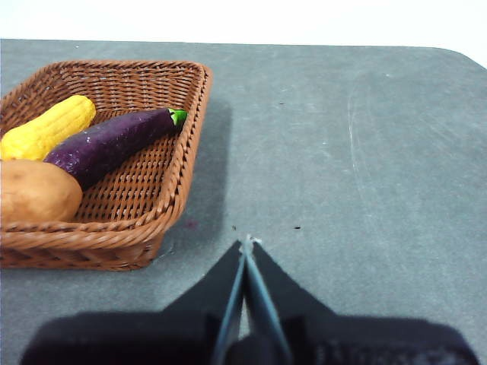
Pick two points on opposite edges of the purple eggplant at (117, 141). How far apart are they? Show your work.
Actual size ≈ 3.7 cm
Edge pixels: (105, 121), (128, 157)
Size in pixels = √((128 - 105)² + (157 - 121)²) = 43 px
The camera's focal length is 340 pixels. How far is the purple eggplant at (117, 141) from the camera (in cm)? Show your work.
Depth = focal length × actual size / size in pixels = 340 × 3.7 / 43 = 29.3 cm
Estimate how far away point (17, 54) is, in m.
0.588
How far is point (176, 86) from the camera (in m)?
0.406
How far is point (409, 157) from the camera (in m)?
0.373
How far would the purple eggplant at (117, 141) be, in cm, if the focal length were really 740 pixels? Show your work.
Depth = focal length × actual size / size in pixels = 740 × 3.7 / 43 = 63.7 cm
